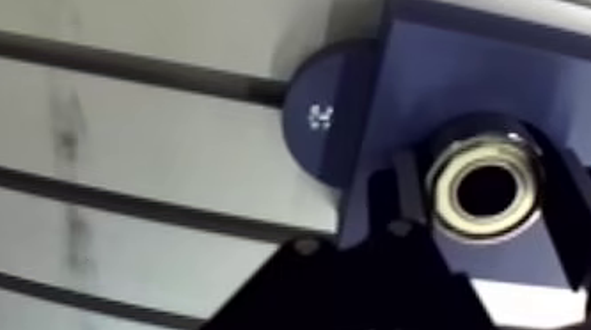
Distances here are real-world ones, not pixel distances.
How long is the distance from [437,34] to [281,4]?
1.87 inches

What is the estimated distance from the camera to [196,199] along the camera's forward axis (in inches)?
8.67

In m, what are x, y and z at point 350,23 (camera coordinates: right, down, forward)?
(0.015, -0.039, 0.187)

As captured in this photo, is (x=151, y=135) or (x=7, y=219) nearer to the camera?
(x=151, y=135)

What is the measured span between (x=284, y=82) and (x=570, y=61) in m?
0.08

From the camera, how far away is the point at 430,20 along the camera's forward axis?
6.51 inches

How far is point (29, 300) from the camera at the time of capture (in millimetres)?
253

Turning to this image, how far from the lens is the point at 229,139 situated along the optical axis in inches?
8.21

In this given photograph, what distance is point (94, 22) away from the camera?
0.628 ft

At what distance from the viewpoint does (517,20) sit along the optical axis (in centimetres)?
17.9

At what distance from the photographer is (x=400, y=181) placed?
15.8cm

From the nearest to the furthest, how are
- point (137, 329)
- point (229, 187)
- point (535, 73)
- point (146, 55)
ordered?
point (535, 73) → point (146, 55) → point (229, 187) → point (137, 329)

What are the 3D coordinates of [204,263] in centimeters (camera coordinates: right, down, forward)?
(-3.2, 3.4, 23.4)

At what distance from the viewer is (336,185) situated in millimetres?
202

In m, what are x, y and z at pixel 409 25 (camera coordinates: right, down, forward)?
(0.027, -0.034, 0.161)

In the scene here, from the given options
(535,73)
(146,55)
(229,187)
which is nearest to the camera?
(535,73)

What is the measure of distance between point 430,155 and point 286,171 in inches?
2.13

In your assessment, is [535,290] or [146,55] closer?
[146,55]

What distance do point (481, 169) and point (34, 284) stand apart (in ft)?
0.58

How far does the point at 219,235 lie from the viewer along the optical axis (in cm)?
22.8

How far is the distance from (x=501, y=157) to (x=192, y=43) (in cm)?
9.2

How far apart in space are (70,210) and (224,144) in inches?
2.51

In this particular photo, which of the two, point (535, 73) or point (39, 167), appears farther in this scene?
point (39, 167)
